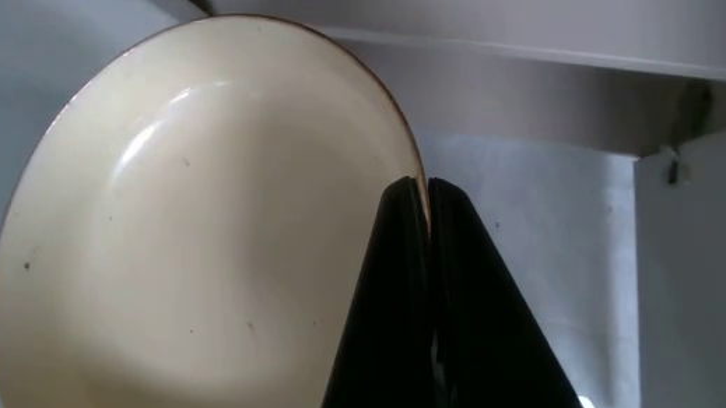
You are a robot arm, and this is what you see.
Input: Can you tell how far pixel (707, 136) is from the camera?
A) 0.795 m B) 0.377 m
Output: B
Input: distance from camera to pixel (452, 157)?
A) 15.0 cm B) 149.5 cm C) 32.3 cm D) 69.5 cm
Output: D
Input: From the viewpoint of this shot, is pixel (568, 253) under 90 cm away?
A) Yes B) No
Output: A
